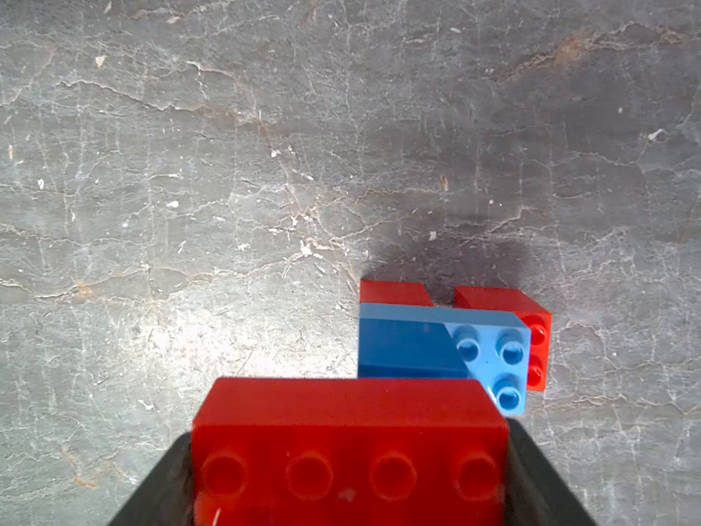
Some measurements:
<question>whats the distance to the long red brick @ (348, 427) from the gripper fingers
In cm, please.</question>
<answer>1.5</answer>
